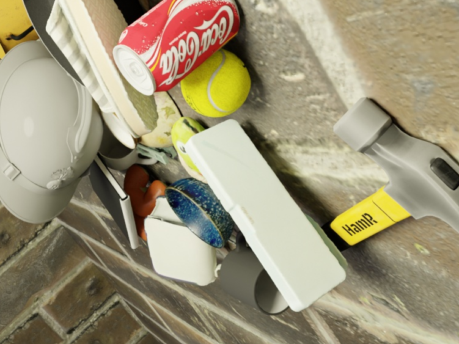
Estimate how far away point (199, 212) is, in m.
0.77
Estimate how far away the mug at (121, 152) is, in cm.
93.5
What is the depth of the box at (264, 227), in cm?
58.4
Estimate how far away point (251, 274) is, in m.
0.77
